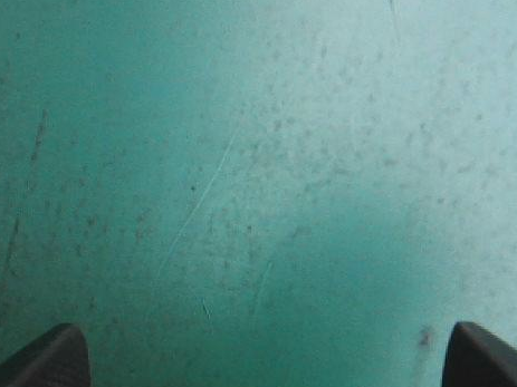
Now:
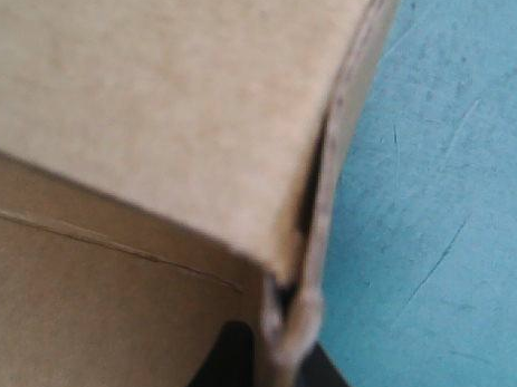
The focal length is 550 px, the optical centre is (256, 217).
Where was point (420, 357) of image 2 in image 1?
out of view
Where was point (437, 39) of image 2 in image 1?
[210, 236]
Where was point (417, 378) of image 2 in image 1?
out of view
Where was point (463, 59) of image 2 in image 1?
[237, 249]
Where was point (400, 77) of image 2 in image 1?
[186, 274]
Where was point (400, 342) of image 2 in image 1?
out of view
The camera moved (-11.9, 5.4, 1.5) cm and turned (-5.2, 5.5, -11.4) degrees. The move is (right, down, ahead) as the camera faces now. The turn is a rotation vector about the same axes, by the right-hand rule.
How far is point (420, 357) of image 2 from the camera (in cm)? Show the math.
Same point in image 1: out of view, so can't triangulate
Depth by eye ≈ 24.4 cm
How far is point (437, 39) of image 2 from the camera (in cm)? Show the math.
Same point in image 1: (210, 236)
Lens distortion: small
Corrected for the turn = (210, 236) rotated by (5.2, -5.5, 11.4) degrees = (159, 171)
Shift in x = 159 - 437 = -278 px
Pixels from centre = 159 - 256 = -97 px
Depth = (focal length * move right - pixels from centre * move ahead) / shift = (550 * (-11.9) - (-97) * 1.5) / (-278) = (-6545 - (-145.5)) / (-278) = -6399.5 / (-278) = 23.0 cm
